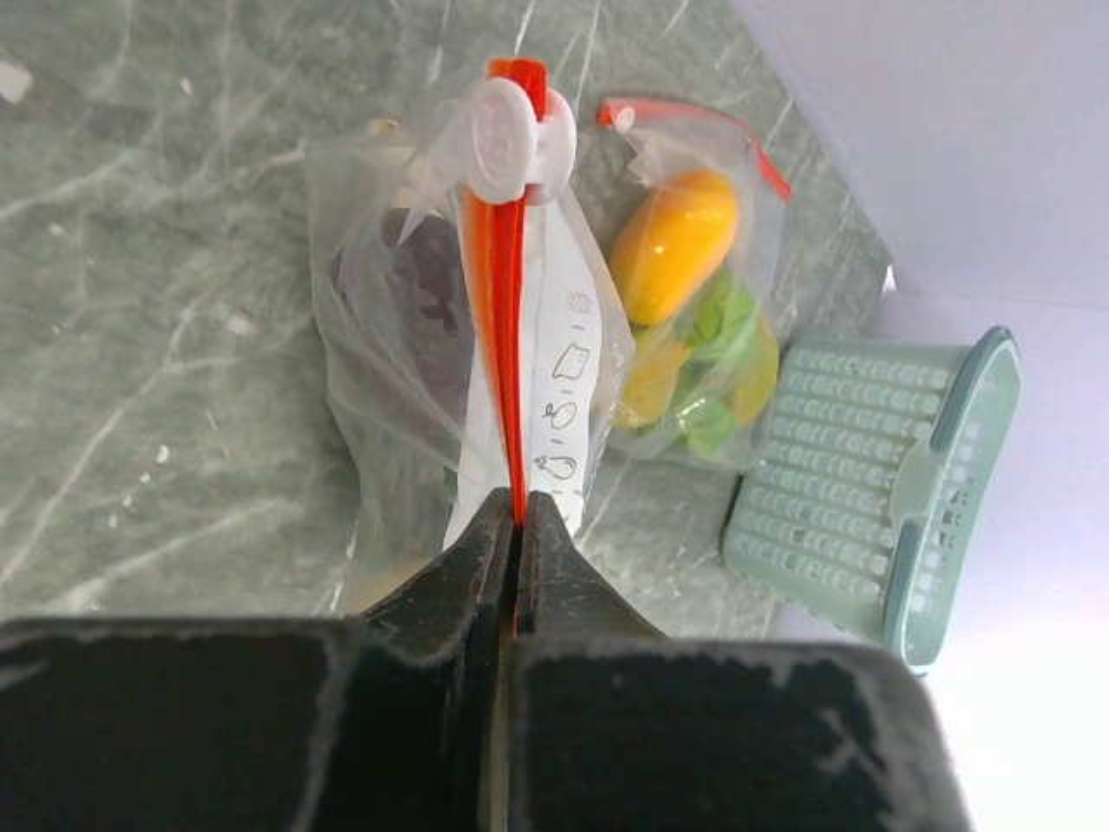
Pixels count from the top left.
Prompt: Would the pale teal perforated basket at column 856, row 510 overhang the gripper more than the white slider does?
(a) yes (b) no
Response: (a)

Prompt: Would pulling the pale teal perforated basket at column 856, row 510 to the right bring it closer to the centre of the photo?
(a) yes (b) no
Response: (b)

